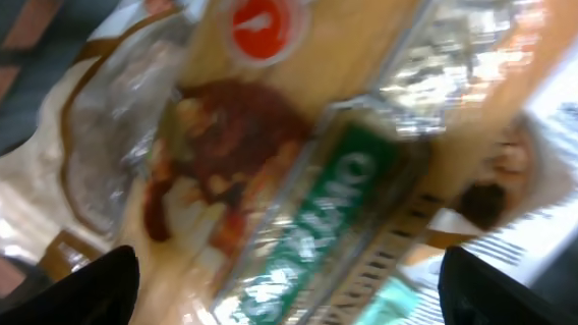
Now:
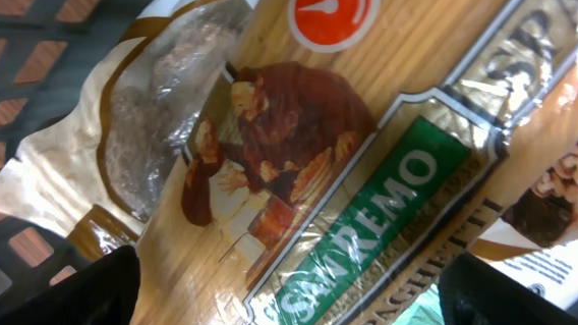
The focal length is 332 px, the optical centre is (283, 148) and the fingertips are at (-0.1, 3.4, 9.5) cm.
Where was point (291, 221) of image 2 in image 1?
[245, 230]
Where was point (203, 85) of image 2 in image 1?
[156, 101]
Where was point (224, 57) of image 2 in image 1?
[174, 74]
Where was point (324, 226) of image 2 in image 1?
[276, 231]
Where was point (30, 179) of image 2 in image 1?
out of view
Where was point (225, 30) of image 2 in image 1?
[175, 47]
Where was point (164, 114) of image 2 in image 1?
[122, 133]
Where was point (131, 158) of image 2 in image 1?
[94, 178]
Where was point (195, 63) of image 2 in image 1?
[149, 81]
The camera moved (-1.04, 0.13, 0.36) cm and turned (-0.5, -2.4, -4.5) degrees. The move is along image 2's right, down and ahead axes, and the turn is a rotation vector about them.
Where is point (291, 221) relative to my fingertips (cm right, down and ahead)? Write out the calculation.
In image 1: (245, 230)
Lens distortion: small
Without the rotation = (245, 230) rotated by (0.5, 2.4, 4.5) degrees = (253, 224)
Parallax in x = 253 − 291 = -38 px
Pixels from centre = 253 − 283 = -30 px
Depth = (focal length × move right − pixels from centre × move ahead) / parallax = (332 × (-1.04) − (-30) × 0.36) / (-38) = (-345.28 − (-10.8)) / (-38) = -334.48 / (-38) = 8.8 cm
Right of the camera = (x − centre x) × depth / focal length = (291 − 283) × 8.8 / 332 = 0.2 cm
Down from the camera = (y − centre y) × depth / focal length = (221 − 148) × 8.8 / 332 = 1.9 cm
From the fingertips = (right, down, depth) − fingertips = (0.2, 1.9, 8.8) − (-0.1, 3.4, 9.5) = (0.3, -1.5, -0.7) cm
Between the fingers? maybe
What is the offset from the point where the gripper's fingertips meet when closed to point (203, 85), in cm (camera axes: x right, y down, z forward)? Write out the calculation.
In image 1: (156, 101)
Lens distortion: small
Without the rotation = (156, 101) rotated by (0.5, 2.4, 4.5) degrees = (176, 90)
Parallax in x = 176 − 203 = -27 px
Pixels from centre = 176 − 283 = -107 px
Depth = (focal length × move right − pixels from centre × move ahead) / parallax = (332 × (-1.04) − (-107) × 0.36) / (-27) = (-345.28 − (-38.52)) / (-27) = -306.76 / (-27) = 11.4 cm
Right of the camera = (x − centre x) × depth / focal length = (203 − 283) × 11.4 / 332 = -2.7 cm
Down from the camera = (y − centre y) × depth / focal length = (85 − 148) × 11.4 / 332 = -2.2 cm
From the fingertips = (right, down, depth) − fingertips = (-2.7, -2.2, 11.4) − (-0.1, 3.4, 9.5) = (-2.6, -5.6, 1.9) cm
Between the fingers? no
